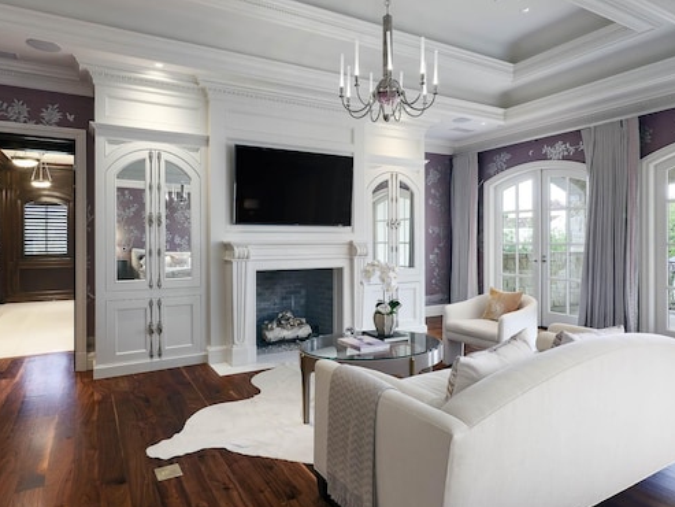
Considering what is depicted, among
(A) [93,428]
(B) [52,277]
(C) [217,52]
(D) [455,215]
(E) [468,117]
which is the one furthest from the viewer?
(B) [52,277]

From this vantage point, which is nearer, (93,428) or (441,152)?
(93,428)

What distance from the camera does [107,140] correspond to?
156 inches

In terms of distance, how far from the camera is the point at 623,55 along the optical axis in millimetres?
4702

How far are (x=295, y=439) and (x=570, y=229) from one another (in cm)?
468

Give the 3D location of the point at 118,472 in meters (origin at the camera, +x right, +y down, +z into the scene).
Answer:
(-1.14, 1.14, 2.39)

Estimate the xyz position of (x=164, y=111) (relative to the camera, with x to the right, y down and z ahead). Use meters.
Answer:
(-1.59, -1.31, 4.19)

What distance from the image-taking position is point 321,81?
456 centimetres

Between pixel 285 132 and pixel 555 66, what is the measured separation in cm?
289

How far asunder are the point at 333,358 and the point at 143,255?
7.36ft

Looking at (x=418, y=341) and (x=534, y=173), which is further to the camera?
(x=534, y=173)

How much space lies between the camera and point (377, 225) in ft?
18.1

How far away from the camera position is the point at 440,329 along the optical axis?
6.14 meters

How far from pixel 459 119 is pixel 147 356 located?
14.7 ft

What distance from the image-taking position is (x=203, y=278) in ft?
14.4

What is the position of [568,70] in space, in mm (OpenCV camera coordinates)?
(2532, -2006, 5147)

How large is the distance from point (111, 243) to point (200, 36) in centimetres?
198

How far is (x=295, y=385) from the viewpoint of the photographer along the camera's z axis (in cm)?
380

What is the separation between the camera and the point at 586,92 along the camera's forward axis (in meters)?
5.01

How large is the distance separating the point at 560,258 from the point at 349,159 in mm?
3102

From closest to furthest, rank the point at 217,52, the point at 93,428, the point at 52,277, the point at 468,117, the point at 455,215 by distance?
1. the point at 93,428
2. the point at 217,52
3. the point at 468,117
4. the point at 455,215
5. the point at 52,277

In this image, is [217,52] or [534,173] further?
[534,173]

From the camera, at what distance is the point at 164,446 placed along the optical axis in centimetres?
269
